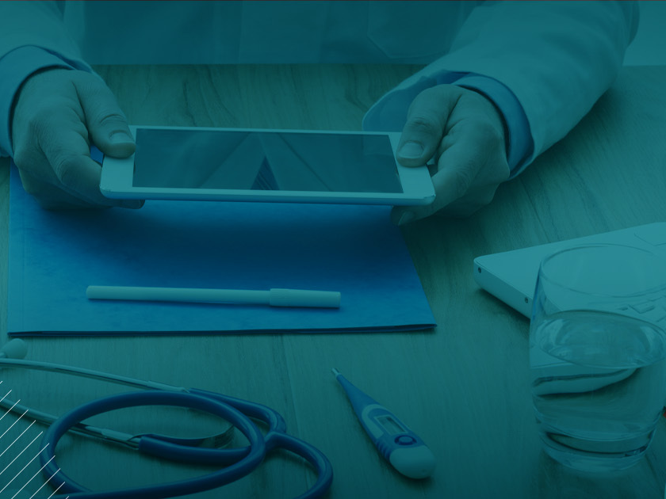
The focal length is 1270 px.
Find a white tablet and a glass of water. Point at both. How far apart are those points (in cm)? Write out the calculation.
White tablet: at (266, 166), depth ≈ 77.8 cm
Glass of water: at (601, 353), depth ≈ 59.6 cm
Offset across the image ≈ 18.5 cm
Depth offset = 77.8 - 59.6 = 18.2 cm
Straight-line distance = √(offset across the image² + depth offset²) = √(18.5² + 18.2²) = 26.0 cm
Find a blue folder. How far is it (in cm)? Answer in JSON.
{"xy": [208, 262], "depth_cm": 76.6}
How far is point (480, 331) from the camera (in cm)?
70.6
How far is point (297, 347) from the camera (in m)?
0.689
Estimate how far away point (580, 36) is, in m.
0.990
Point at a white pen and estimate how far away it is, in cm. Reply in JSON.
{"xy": [219, 295], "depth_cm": 72.4}
